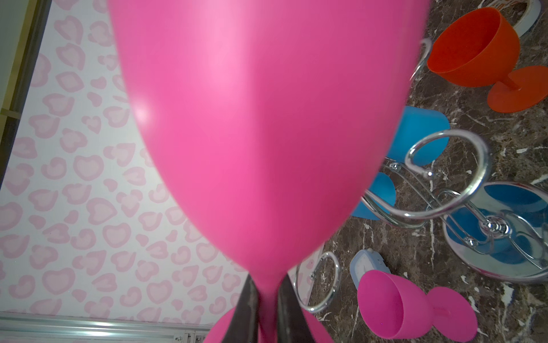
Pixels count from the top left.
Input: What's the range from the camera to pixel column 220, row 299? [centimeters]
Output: approx. 65.0 centimeters
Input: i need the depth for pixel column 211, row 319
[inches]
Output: approx. 25.4 inches
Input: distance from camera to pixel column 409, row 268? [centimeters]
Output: approx. 41.4 centimeters
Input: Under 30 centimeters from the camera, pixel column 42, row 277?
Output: no
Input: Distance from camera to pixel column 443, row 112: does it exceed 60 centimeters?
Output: no
